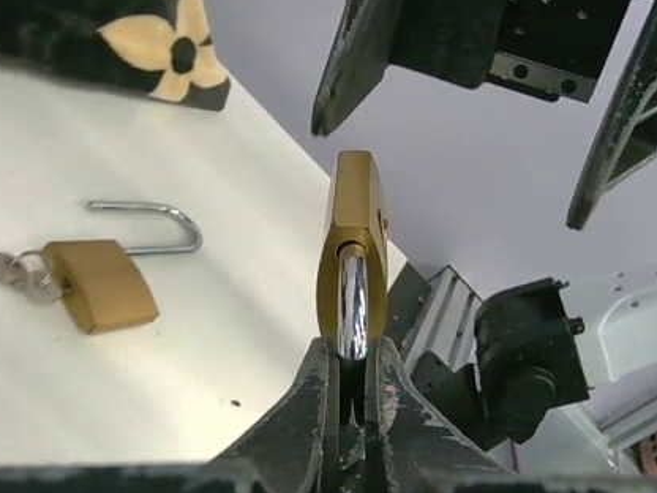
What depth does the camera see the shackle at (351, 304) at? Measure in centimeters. 13.0 centimeters
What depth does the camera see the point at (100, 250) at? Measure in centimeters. 35.9 centimeters
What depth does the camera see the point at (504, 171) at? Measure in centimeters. 69.7 centimeters
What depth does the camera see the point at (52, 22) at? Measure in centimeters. 42.7 centimeters
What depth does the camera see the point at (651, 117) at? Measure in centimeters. 21.4 centimeters
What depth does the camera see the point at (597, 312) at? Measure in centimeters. 38.3 centimeters
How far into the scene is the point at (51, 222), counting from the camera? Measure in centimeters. 37.1 centimeters
